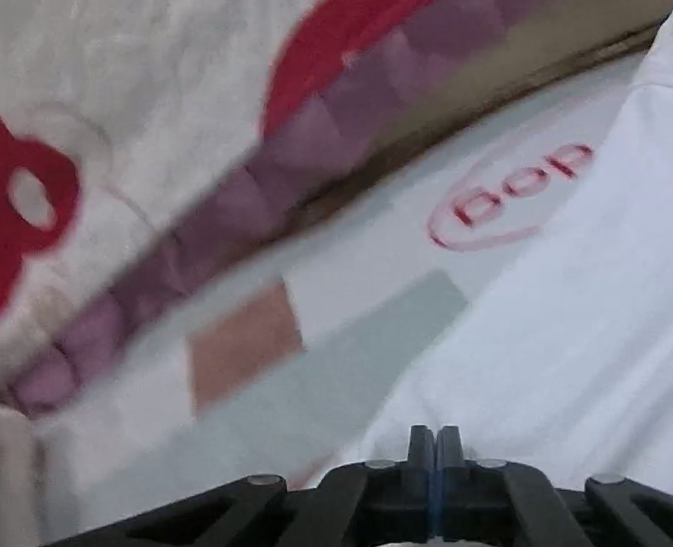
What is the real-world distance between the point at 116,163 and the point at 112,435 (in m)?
0.16

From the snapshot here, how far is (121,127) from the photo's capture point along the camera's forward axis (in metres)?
0.29

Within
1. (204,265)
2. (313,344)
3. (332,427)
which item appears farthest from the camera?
(204,265)

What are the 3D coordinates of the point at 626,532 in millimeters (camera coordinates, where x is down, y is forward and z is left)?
(39, 66, -43)

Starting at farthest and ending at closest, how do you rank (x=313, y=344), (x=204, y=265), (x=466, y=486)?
(x=204, y=265)
(x=313, y=344)
(x=466, y=486)

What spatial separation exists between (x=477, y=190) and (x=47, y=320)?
283 millimetres

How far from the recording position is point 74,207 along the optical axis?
0.30 meters

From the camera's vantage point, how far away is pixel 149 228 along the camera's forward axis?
0.31 m

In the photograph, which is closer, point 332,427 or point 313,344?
point 332,427

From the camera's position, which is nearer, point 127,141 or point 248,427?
point 248,427

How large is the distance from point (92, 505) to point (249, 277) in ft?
0.54

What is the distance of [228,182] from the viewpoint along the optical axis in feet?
1.01

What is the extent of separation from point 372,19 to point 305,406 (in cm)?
20.7

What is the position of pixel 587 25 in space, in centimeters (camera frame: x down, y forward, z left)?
(-16.5, 29.5, -15.4)

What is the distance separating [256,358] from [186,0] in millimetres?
196

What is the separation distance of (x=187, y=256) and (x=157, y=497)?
0.479ft

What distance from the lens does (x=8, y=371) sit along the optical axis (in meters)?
0.33

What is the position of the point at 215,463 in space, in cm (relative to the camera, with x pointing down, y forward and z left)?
(8.6, 23.6, 5.9)

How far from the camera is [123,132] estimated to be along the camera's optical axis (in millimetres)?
290

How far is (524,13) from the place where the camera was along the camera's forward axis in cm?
28.4

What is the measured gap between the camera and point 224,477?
0.745 ft

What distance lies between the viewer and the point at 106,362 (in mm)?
333

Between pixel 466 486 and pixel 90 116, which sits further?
pixel 90 116
